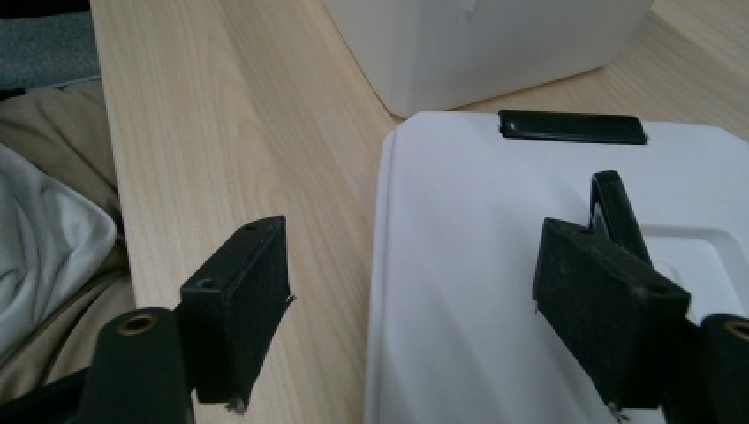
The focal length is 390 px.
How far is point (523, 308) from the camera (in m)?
0.139
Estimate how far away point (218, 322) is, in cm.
6.8
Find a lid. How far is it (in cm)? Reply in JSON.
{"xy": [477, 219], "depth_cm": 15.7}
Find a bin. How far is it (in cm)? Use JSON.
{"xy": [486, 45], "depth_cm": 18.4}
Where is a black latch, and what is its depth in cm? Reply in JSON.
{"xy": [571, 126], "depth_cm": 18.0}
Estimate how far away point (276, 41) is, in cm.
25.5
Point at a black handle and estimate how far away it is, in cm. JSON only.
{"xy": [613, 212], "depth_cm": 10.1}
